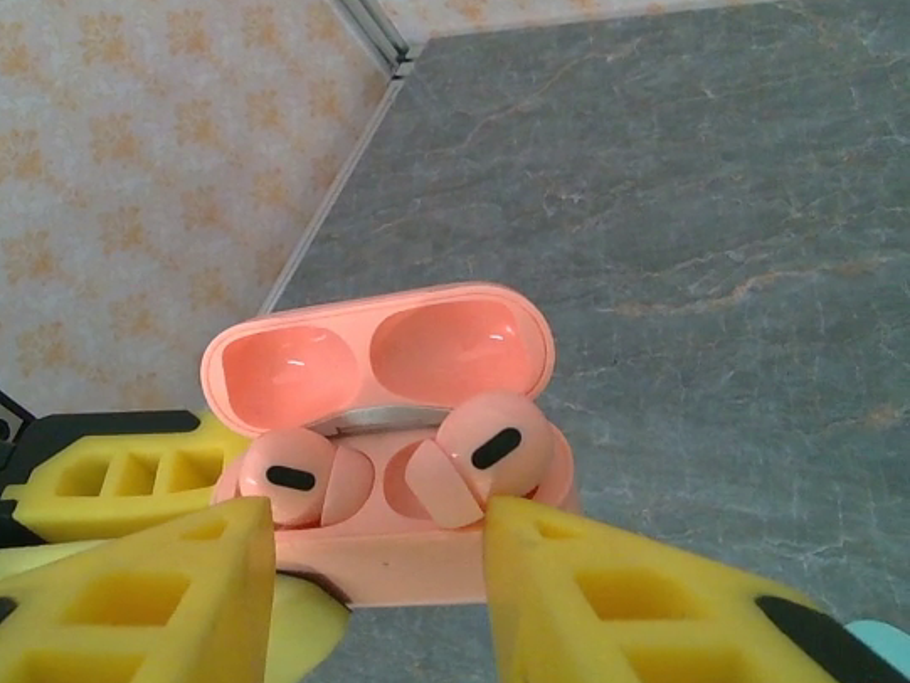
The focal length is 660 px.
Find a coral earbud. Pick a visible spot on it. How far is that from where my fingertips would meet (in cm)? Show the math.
Where the fingertips would meet: pixel (381, 526), depth ~ 9.3 cm
Coral earbud: pixel (313, 481), depth ~ 10.5 cm
Forward = object depth - fingertip depth = 10.5 - 9.3 = 1.2 cm
Right of the fingertips ~ -1.1 cm
Down from the fingertips ~ -0.3 cm
Straight-line distance = sqrt(forward**2 + right**2 + down**2) = sqrt(1.2**2 + (-1.1)**2 + (-0.3)**2) = 1.7 cm
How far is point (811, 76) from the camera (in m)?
0.503
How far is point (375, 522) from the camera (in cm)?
10.5
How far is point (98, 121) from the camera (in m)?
0.656
